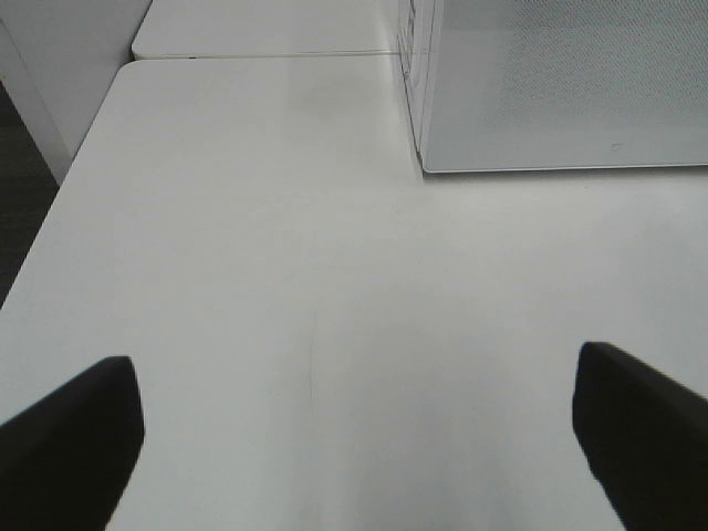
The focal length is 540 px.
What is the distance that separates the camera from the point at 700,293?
452mm

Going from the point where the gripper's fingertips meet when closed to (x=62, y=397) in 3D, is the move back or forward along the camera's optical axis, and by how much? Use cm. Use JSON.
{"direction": "back", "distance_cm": 2.3}

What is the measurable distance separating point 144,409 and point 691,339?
0.411 metres

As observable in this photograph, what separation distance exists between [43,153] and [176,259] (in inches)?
8.06

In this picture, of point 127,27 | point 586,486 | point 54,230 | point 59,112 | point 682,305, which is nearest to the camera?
point 586,486

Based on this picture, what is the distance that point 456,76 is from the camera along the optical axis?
0.449 metres

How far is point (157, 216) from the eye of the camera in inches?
20.23

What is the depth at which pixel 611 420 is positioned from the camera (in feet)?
0.347

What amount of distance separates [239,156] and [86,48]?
0.693 ft

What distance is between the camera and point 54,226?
19.86 inches

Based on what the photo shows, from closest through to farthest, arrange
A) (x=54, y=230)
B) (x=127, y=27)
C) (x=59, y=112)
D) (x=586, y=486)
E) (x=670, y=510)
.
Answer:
(x=670, y=510)
(x=586, y=486)
(x=54, y=230)
(x=59, y=112)
(x=127, y=27)

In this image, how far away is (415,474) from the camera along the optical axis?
1.167 ft

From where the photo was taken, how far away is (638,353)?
415mm

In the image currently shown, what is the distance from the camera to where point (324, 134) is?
0.599 m

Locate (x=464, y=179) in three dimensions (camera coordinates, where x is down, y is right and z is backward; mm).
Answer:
(-62, 113, -549)

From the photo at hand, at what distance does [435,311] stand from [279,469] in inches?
6.67

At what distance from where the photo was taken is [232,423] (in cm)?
37.9

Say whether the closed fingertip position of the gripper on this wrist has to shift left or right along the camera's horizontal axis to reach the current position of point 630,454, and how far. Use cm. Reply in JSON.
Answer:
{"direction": "right", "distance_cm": 5.1}

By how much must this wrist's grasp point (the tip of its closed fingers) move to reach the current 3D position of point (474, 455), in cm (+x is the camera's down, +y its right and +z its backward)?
(11.0, 8.1, -24.3)

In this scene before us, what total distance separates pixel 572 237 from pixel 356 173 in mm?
214

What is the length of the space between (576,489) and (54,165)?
1.815 feet

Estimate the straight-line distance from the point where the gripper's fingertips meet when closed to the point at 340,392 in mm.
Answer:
284

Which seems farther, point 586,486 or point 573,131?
point 573,131

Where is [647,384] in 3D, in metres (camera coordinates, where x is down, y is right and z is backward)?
(0.025, 0.052, -0.097)

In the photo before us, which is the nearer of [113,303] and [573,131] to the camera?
[113,303]

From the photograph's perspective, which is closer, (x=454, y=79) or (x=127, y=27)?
(x=454, y=79)

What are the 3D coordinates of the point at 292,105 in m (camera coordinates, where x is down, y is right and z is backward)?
(-0.158, -0.069, -0.635)
